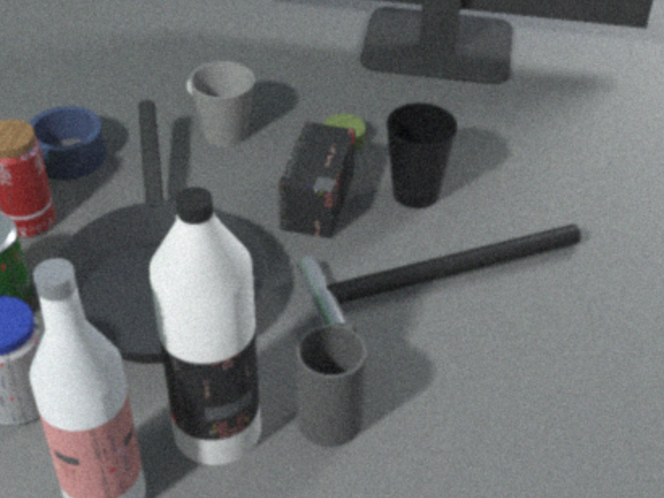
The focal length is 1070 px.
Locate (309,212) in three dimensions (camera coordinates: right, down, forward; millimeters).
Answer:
(-27, -43, 1285)

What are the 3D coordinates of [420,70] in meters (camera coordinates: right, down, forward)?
(0.129, -0.259, 1.553)

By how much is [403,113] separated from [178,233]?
50.2cm

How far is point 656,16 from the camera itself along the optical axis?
1689 mm

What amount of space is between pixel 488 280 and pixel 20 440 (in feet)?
1.79

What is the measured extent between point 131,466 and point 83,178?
0.51 meters

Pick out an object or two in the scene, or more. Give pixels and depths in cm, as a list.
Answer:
- mug [330,396]: 103.0 cm
- box [317,180]: 127.0 cm

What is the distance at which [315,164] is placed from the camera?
1291mm

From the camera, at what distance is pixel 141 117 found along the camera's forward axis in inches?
53.80

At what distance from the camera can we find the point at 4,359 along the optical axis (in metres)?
1.03

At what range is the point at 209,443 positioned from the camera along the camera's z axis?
1045mm

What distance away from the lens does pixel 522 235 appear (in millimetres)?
1316

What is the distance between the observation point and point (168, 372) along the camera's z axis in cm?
99.9

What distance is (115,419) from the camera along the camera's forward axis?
0.93 meters
